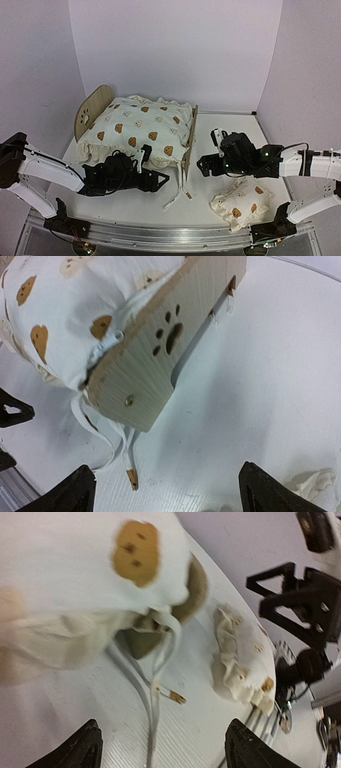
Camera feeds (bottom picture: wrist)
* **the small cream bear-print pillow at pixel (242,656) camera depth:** 32.2 cm.
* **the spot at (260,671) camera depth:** 30.7 cm.
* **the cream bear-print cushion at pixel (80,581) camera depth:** 7.3 cm.
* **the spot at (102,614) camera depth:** 9.3 cm.
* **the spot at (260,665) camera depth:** 31.1 cm.
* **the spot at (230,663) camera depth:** 30.9 cm.
